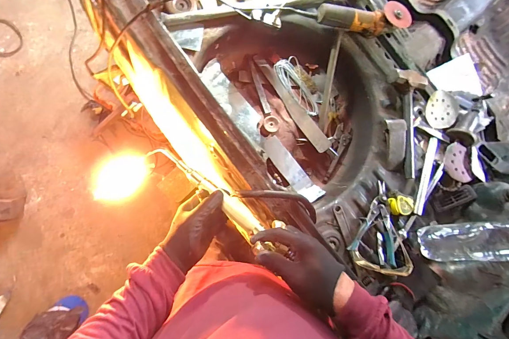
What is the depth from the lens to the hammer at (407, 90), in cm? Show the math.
Edge pixels: (413, 70), (406, 179)
Physical size across the line of sight: about 33.5 cm
Size in pixels = sqrt((413 - 406)^2 + (179 - 70)^2) = 109 px
Focal length: about 260 px
Depth = focal length * physical size / size in pixels = 260 * 33.5 / 109 = 79.9 cm
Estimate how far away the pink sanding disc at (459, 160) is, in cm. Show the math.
Edge pixels: (454, 142), (461, 183)
Physical size across the line of sight: about 12.7 cm
Size in pixels = sqrt((461 - 454)^2 + (183 - 142)^2) = 42 px
Depth = focal length * physical size / size in pixels = 260 * 12.7 / 42 = 78.6 cm
